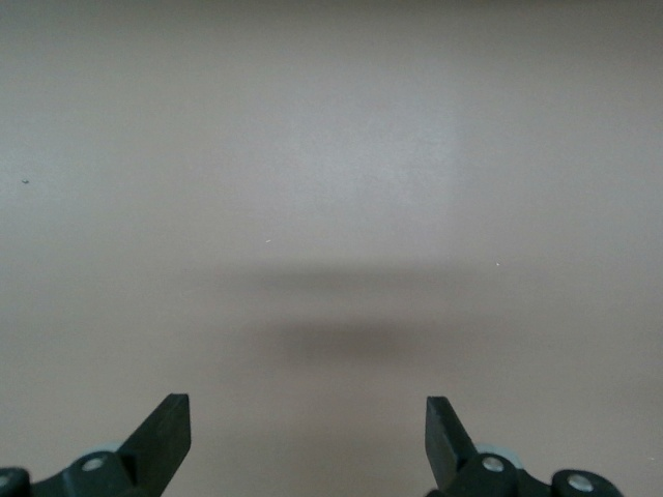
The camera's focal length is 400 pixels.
**What depth does the camera see the point at (261, 334) at?
[A] 29.4 cm
[B] 17.5 cm
[C] 49.5 cm**
C

**The point at (318, 23) or the point at (493, 479), farther from camera?
[A] the point at (493, 479)
[B] the point at (318, 23)**
B

**please estimate depth for the point at (284, 429)
[A] 111.4 cm
[B] 50.9 cm**
B

**What distance is the point at (317, 471) from the camera at?
[A] 15.0 cm
[B] 94.9 cm
[C] 51.3 cm
[D] 27.8 cm**
C

